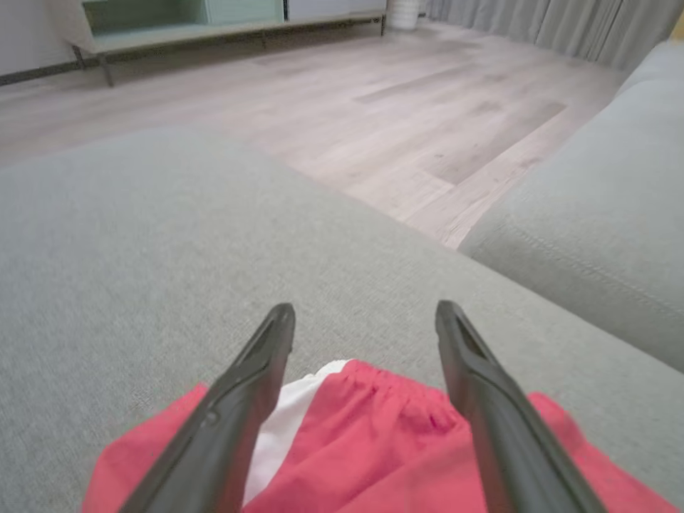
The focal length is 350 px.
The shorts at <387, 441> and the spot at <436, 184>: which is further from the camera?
spot at <436, 184>

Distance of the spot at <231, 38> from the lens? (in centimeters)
226.9

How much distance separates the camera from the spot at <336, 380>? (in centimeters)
16.2

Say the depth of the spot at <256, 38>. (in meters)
2.340

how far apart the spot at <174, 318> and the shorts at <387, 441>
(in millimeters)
157

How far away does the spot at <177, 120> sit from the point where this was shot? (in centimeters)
139.2

